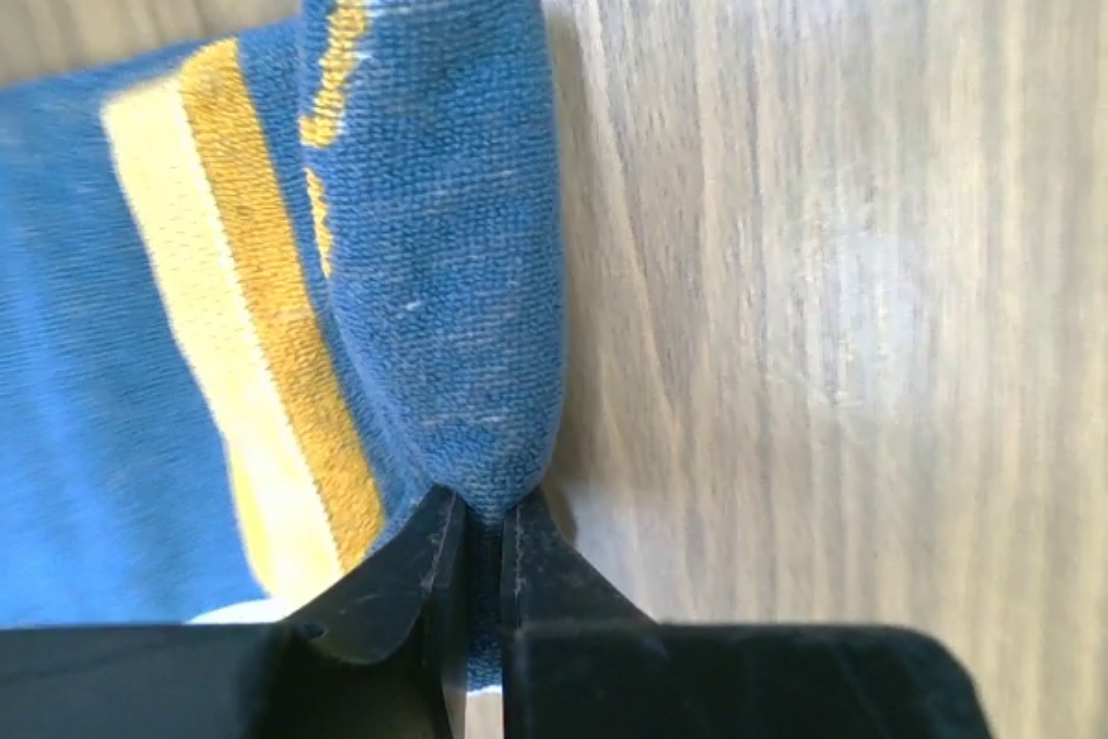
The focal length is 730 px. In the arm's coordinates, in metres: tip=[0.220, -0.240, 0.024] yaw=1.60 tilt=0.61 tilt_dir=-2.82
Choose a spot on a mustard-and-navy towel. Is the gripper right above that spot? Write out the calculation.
Mustard-and-navy towel: at (241, 276)
Where the gripper would land: (503, 471)
Error right in the image ≈ -0.047 m
Error up in the image ≈ 0.043 m
Image right, in the arm's axes = (cos(yaw), sin(yaw)) = (cos(1.60), sin(1.60)) = (-0.029, 1.000)
Image up, in the arm's axes = (-sin(yaw), cos(yaw)) = (-1.000, -0.029)
Move = error right · image right + error up · image up = -0.047 · (-0.029, 1.000) + 0.043 · (-1.000, -0.029) = (-0.042, -0.048) m
Target = tip + move = (0.220, -0.240) + (-0.042, -0.048) = (0.178, -0.288) m
Distance to move = √((-0.042)² + (-0.048)²) = 0.064 m
Lined up (within 0.02 m)? 0.064 ≥ 0.02, so no
